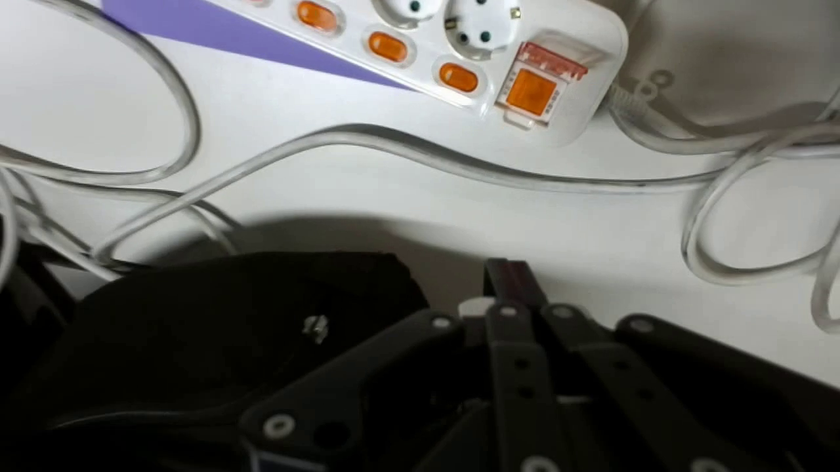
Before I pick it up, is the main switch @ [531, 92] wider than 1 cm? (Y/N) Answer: Y
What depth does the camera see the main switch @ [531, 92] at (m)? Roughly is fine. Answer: 0.27 m
